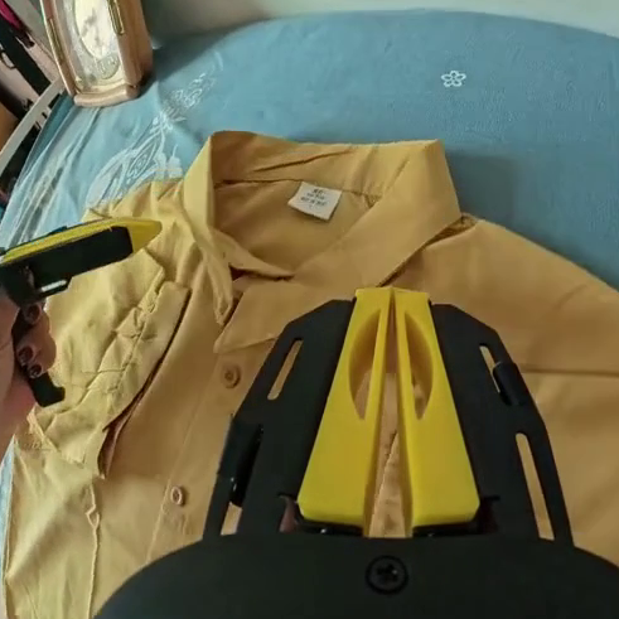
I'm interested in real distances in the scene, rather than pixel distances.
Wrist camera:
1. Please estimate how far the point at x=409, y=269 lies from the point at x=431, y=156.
approximately 0.080 metres
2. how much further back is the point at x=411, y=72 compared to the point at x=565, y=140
approximately 0.090 metres
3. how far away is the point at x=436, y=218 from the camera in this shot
approximately 0.206 metres
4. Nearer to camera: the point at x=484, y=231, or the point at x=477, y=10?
the point at x=484, y=231
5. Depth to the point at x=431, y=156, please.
approximately 0.214 metres
